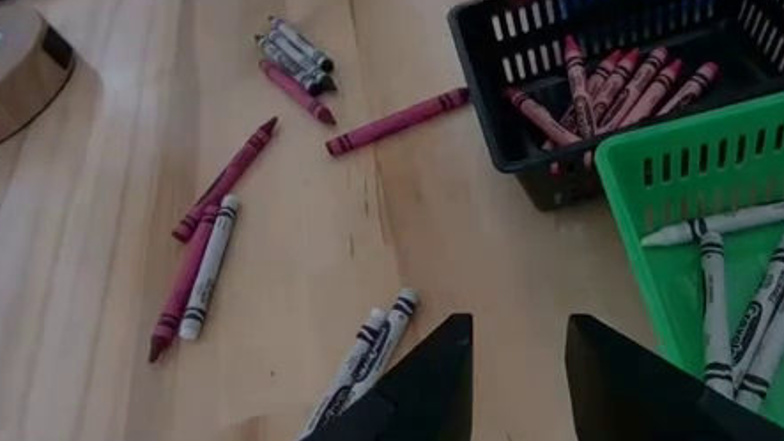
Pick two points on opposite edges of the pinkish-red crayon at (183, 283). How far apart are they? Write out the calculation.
Actual span ≈ 8.8 cm
Edges: (153, 361), (215, 205)
Apparent span = √((215 - 153)² + (361 - 205)²) = 168 px
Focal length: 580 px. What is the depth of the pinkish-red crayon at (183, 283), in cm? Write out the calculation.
Distance = focal length × actual span / apparent span = 580 × 8.8 / 168 = 30.4 cm
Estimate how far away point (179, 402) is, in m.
0.259
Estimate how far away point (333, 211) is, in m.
0.300
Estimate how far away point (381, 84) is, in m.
0.348
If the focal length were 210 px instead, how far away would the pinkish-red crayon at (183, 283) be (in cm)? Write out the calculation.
Distance = focal length × actual span / apparent span = 210 × 8.8 / 168 = 11.0 cm
